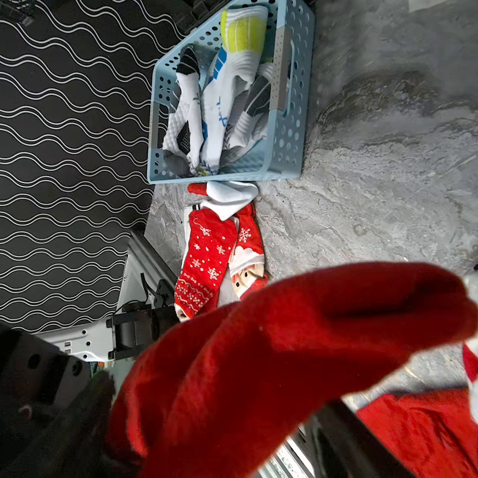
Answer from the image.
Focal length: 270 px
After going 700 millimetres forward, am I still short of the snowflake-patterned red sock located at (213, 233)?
Nope.
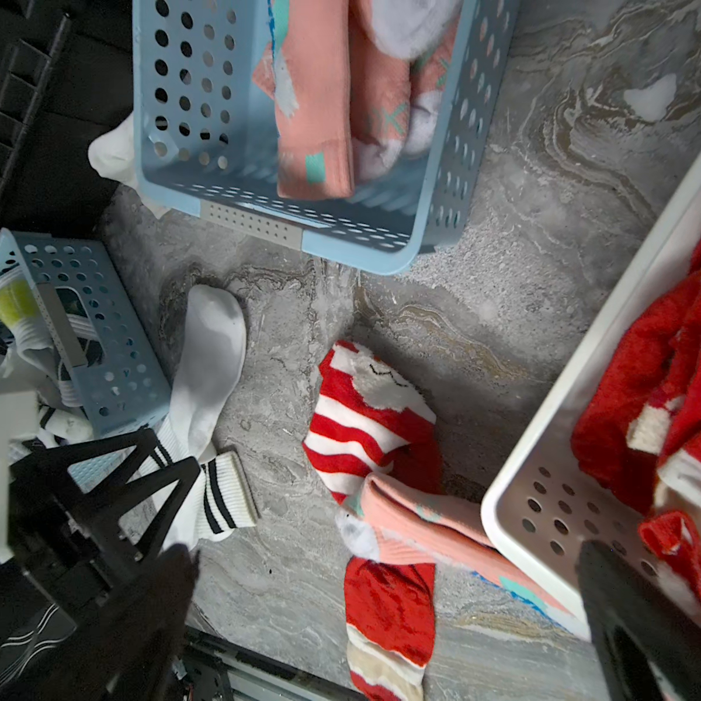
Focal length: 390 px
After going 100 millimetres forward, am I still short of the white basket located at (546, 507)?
Nope.
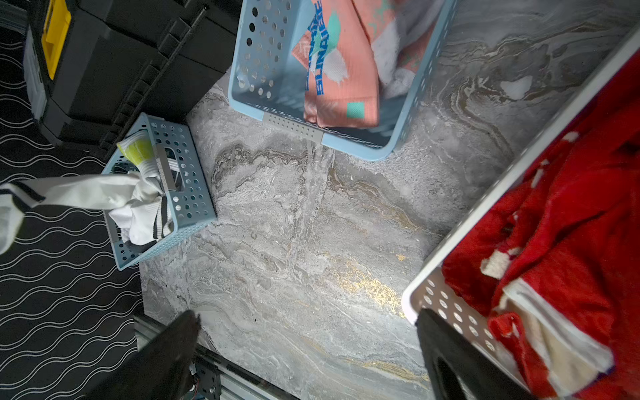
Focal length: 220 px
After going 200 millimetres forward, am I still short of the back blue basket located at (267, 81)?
Yep.
